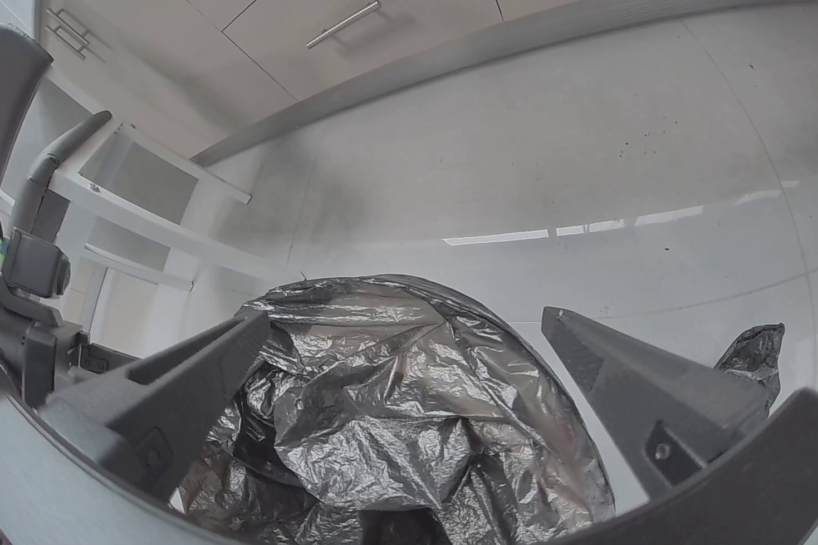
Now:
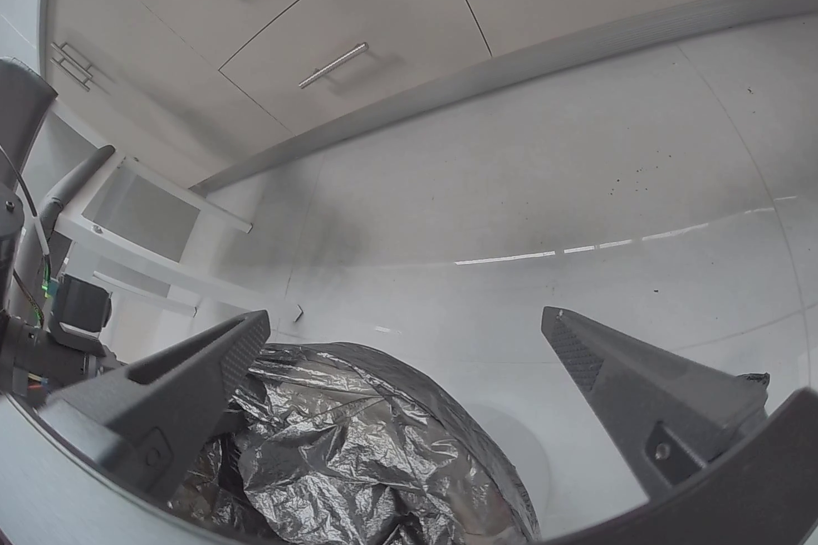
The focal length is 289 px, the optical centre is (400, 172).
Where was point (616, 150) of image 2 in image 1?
[625, 115]
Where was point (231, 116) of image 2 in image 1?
[232, 81]
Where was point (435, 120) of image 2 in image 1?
[442, 87]
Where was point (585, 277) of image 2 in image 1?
[597, 236]
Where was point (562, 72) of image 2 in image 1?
[570, 42]
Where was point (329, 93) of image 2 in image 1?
[336, 56]
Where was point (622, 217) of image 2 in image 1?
[632, 179]
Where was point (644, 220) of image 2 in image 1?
[654, 183]
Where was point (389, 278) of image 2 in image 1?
[396, 241]
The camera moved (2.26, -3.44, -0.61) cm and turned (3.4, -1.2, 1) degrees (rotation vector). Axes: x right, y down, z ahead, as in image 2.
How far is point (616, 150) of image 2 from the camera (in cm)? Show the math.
Match in image 1: (625, 115)
Lens distortion: too large to triangulate
Depth ≈ 34.4 cm
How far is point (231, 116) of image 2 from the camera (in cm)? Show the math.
Match in image 1: (232, 81)
Lens distortion: too large to triangulate
Depth ≈ 60.7 cm
